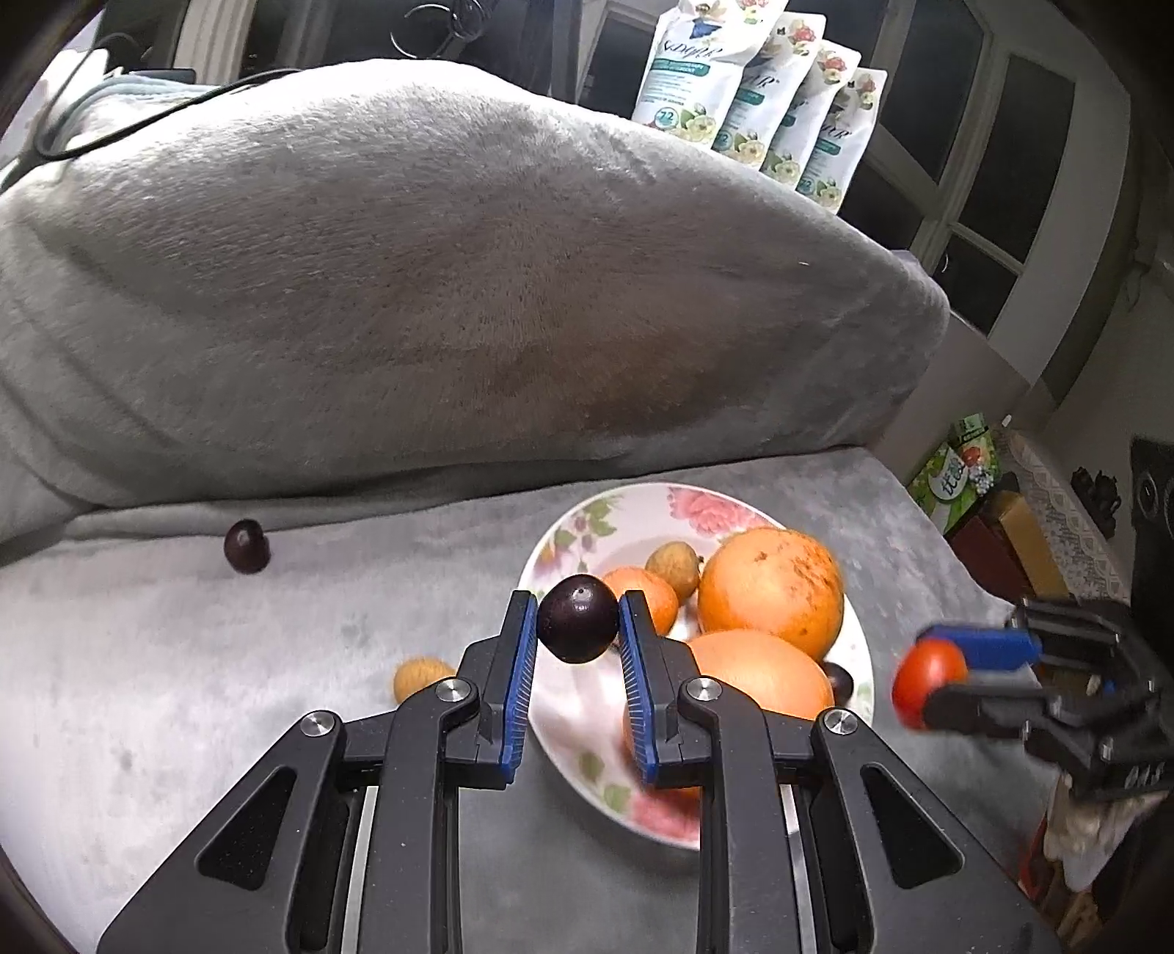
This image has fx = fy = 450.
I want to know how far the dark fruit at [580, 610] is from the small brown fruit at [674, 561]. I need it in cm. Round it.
10 cm
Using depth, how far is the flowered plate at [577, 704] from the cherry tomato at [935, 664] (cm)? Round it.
13 cm
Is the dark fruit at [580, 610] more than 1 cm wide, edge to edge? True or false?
true
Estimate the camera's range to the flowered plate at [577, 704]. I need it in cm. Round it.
16 cm
